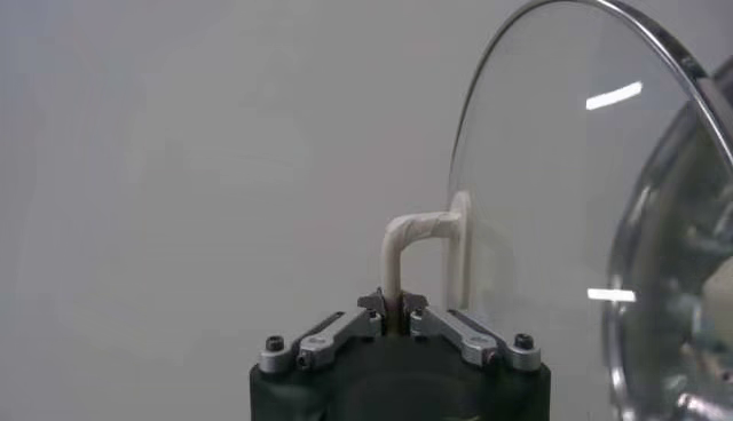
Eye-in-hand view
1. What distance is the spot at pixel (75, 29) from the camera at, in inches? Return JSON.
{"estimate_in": 25.4}
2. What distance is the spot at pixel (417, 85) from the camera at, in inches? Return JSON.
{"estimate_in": 24.4}
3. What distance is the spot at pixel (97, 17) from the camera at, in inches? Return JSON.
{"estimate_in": 25.5}
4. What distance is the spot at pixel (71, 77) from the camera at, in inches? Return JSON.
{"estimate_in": 24.7}
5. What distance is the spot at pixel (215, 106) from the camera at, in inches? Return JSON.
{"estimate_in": 24.2}
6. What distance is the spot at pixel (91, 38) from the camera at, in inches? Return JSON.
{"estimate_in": 25.2}
